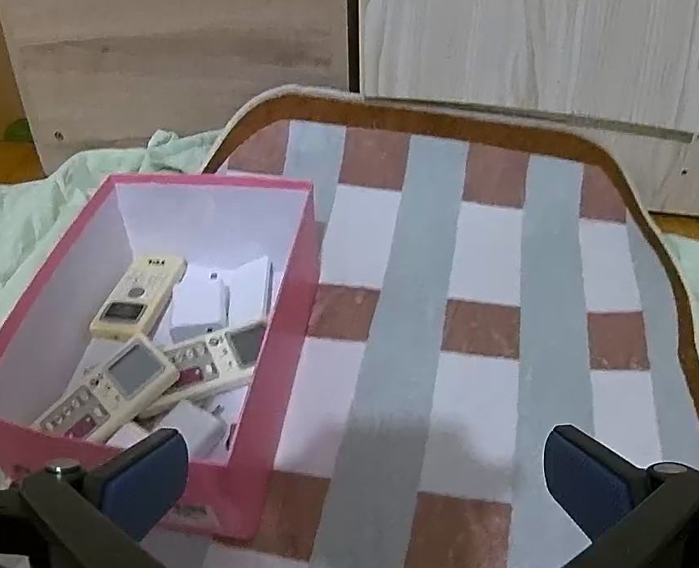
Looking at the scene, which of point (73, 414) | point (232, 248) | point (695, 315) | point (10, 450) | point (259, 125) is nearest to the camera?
point (10, 450)

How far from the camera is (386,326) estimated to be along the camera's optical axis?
53.5cm

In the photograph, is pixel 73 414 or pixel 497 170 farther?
pixel 497 170

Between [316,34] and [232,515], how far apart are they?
47.6 cm

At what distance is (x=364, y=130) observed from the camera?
0.651 m

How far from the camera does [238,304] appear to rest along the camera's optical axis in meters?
0.547

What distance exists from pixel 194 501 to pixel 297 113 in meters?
0.441

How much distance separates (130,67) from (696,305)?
66.0 centimetres

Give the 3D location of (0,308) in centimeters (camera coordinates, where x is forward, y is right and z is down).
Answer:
(55.2, -35.6, 2.3)

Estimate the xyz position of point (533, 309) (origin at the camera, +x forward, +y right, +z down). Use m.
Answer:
(0.546, 0.169, 0.023)

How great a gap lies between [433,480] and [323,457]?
3.24 inches

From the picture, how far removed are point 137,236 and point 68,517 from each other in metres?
0.548

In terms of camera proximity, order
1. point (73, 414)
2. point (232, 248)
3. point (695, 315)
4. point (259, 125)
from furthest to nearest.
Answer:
1. point (259, 125)
2. point (232, 248)
3. point (695, 315)
4. point (73, 414)

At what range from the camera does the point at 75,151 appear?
748 millimetres

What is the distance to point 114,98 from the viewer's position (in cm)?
68.7

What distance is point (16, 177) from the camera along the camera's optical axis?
799 millimetres

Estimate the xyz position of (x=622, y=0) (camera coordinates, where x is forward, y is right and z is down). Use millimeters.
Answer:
(504, 262, -276)

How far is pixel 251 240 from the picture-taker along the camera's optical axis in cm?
56.9

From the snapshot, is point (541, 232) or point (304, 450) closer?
point (304, 450)

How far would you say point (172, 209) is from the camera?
55.7 centimetres

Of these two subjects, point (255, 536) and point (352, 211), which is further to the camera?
point (352, 211)

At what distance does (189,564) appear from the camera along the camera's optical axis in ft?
1.222

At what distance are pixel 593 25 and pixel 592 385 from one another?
1.130 feet
